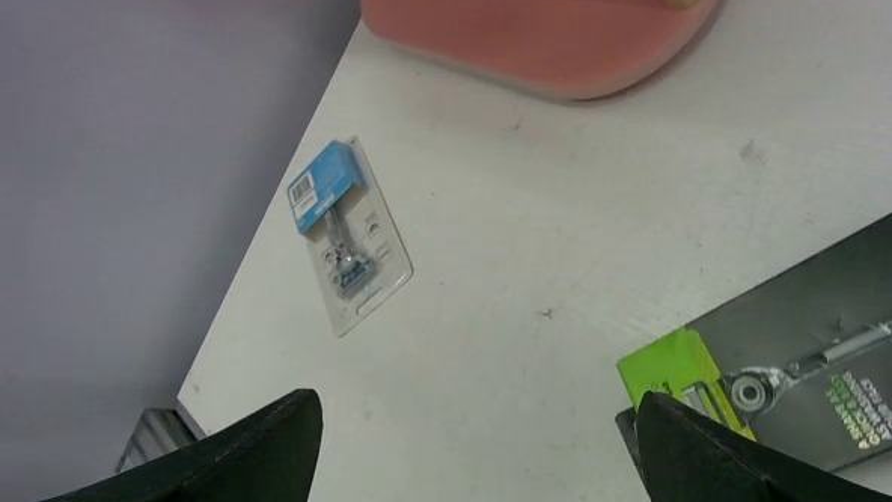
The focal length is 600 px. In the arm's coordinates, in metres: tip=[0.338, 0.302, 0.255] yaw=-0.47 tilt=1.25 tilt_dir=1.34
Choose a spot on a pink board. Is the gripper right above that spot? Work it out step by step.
Pink board: at (558, 27)
Where the gripper would land: (721, 456)
Gap right in the picture ≈ -0.075 m
Gap up in the picture ≈ 0.325 m
Picture right, in the arm's axes = (cos(yaw), sin(yaw)) = (cos(-0.47), sin(-0.47)) = (0.892, -0.453)
Picture up, in the arm's axes = (-sin(yaw), cos(yaw)) = (0.453, 0.892)
Move = gap right · picture right + gap up · picture up = -0.075 · (0.892, -0.453) + 0.325 · (0.453, 0.892) = (0.080, 0.324) m
Target = tip + move = (0.338, 0.302) + (0.080, 0.324) = (0.418, 0.626) m
Length of the move = √(0.080² + 0.324²) = 0.334 m
Lined up (within 0.02 m)? 0.334 ≥ 0.02, so no
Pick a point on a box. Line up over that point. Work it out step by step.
Box: at (832, 365)
Where the gripper would land: (721, 456)
Gap right in the picture ≈ 0.067 m
Gap up in the picture ≈ 0.035 m
Picture right, in the arm's axes = (cos(yaw), sin(yaw)) = (cos(-0.47), sin(-0.47)) = (0.892, -0.453)
Picture up, in the arm's axes = (-sin(yaw), cos(yaw)) = (0.453, 0.892)
Move = gap right · picture right + gap up · picture up = 0.067 · (0.892, -0.453) + 0.035 · (0.453, 0.892) = (0.076, 0.001) m
Target = tip + move = (0.338, 0.302) + (0.076, 0.001) = (0.414, 0.303) m
Length of the move = √(0.076² + 0.001²) = 0.076 m
Lined up already (within 0.02 m)? 0.076 ≥ 0.02, so no
